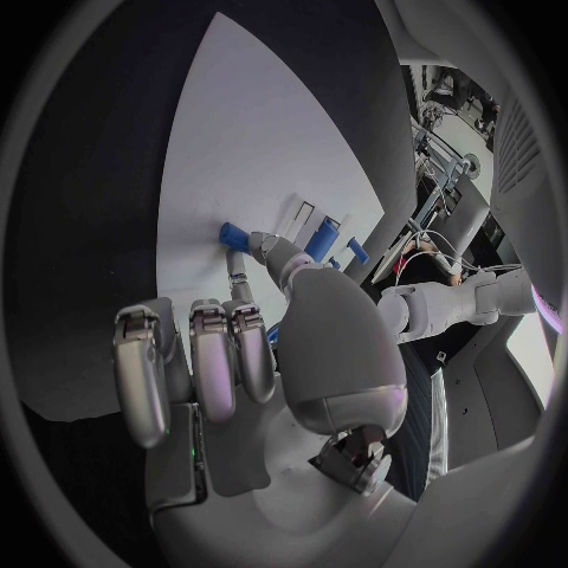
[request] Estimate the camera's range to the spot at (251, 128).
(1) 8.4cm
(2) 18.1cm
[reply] 1
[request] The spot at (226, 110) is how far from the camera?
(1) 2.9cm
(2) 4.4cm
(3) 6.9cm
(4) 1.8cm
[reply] 3
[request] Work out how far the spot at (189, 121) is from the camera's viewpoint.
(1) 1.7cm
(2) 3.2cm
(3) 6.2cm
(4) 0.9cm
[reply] 3
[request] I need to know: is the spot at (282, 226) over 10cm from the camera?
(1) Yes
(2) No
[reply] 1
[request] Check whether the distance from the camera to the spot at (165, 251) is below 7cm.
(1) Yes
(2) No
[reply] 2
